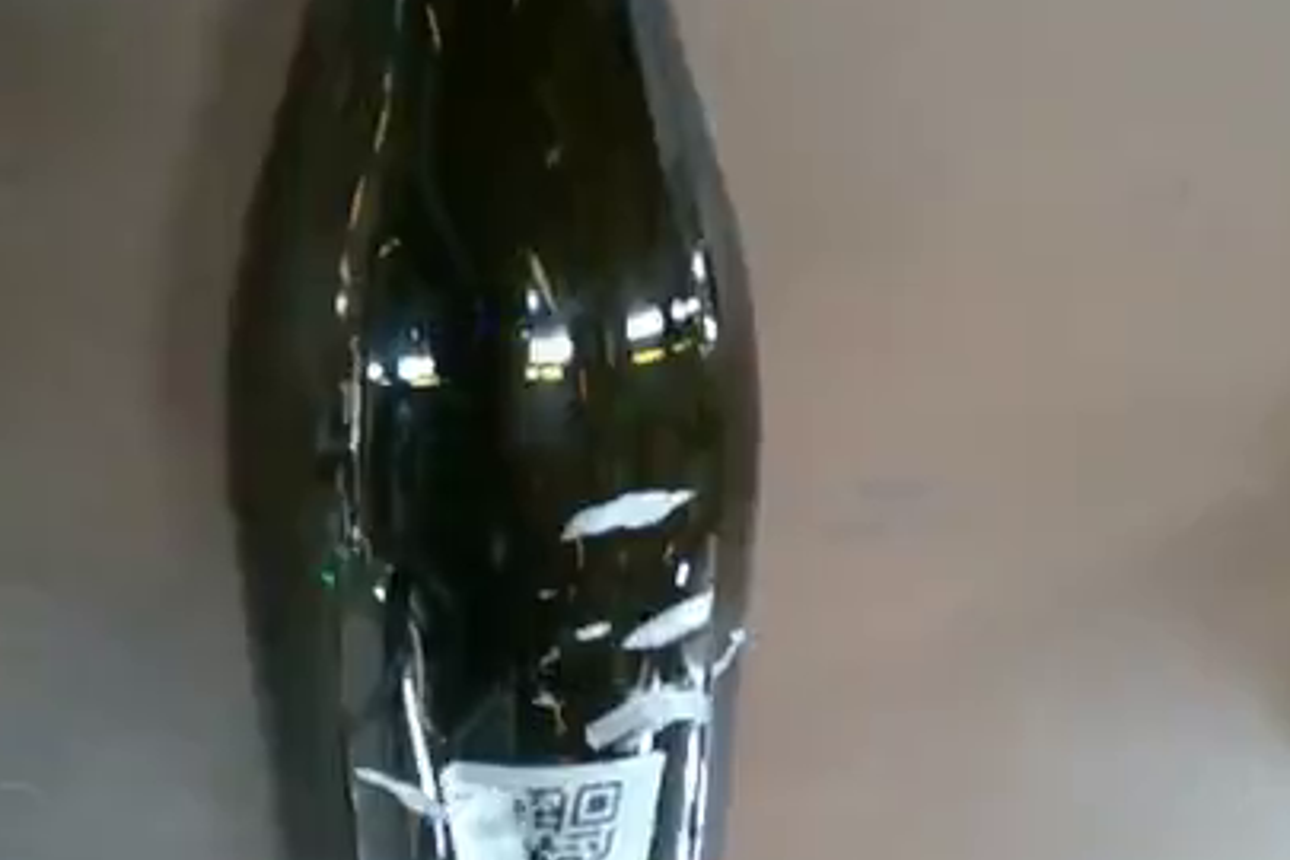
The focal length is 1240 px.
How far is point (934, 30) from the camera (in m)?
0.240
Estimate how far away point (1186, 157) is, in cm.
28.1
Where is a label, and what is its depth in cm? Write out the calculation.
Pixel: (562, 823)
Edge pixels: (449, 830), (656, 819)
Size in pixels = √((656 - 449)² + (830 - 819)²) = 207 px
Real size ≈ 3.2 cm
Distance from the camera = focal length · real size / size in pixels = 1240 · 3.2 / 207 = 19.2 cm
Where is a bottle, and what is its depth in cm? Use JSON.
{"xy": [492, 399], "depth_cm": 16.1}
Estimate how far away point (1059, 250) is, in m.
0.280
